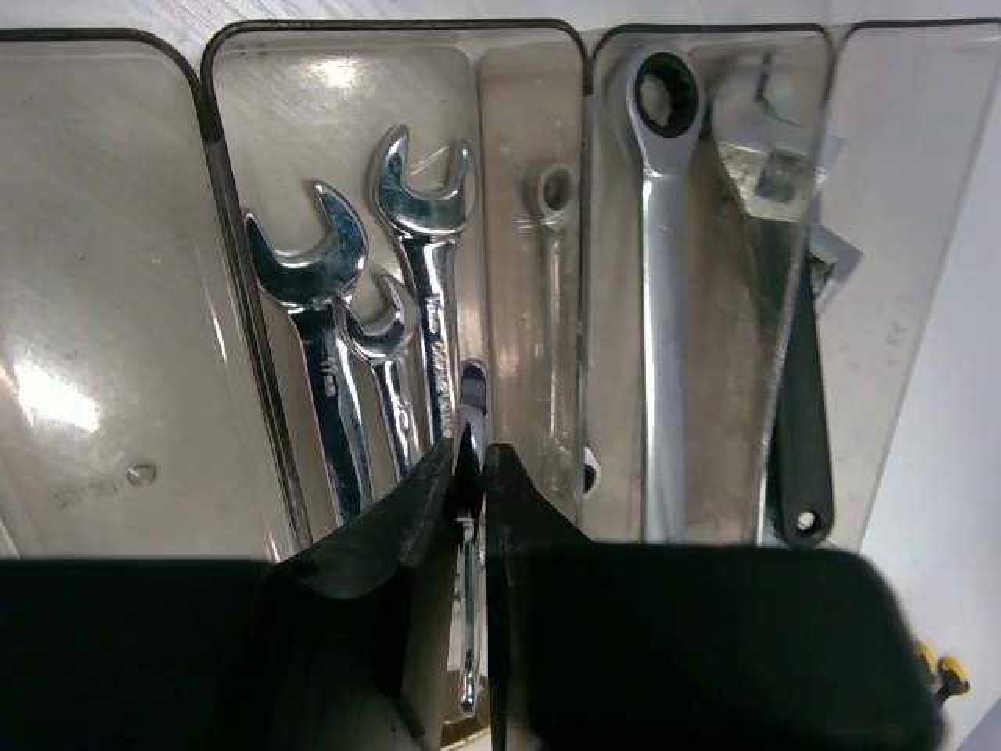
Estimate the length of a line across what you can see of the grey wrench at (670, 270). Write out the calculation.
Physical size ≈ 15.8 cm
Edge pixels: (656, 47), (686, 513)
Size in the image = √((686 - 656)² + (513 - 47)²) = 467 px
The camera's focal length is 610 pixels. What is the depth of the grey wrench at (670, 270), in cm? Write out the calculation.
Depth = focal length × physical size / size in the image = 610 × 15.8 / 467 = 20.6 cm
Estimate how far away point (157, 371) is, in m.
0.172
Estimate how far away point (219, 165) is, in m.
0.159
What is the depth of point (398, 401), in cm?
20.1
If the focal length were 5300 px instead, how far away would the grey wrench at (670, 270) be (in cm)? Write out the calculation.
Depth = focal length × physical size / size in the image = 5300 × 15.8 / 467 = 179.3 cm
